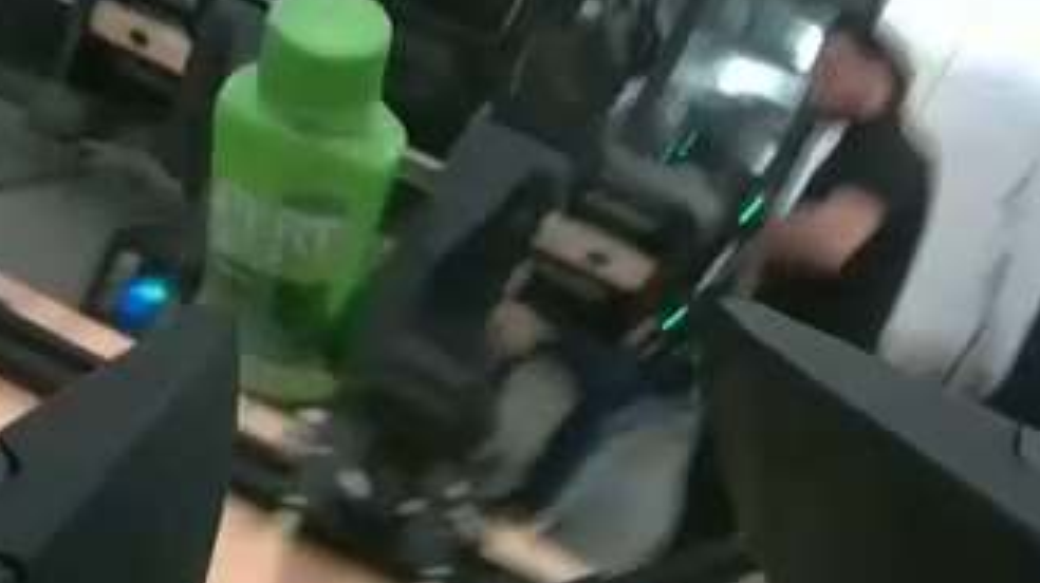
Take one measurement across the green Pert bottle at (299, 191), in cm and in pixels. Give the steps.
Actual span ≈ 3.3 cm
Edges: (214, 167), (378, 214)
Span in pixels = √((378 − 214)² + (214 − 167)²) = 171 px
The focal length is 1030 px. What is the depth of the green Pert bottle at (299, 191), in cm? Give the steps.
Distance from the camera = focal length × actual span ÷ span in pixels = 1030 × 3.3 ÷ 171 = 19.9 cm
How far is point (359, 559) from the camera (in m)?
0.710
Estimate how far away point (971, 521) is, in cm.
6.5
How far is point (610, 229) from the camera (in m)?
0.280
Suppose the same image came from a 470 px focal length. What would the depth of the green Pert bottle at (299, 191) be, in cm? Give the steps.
Distance from the camera = focal length × actual span ÷ span in pixels = 470 × 3.3 ÷ 171 = 9.1 cm
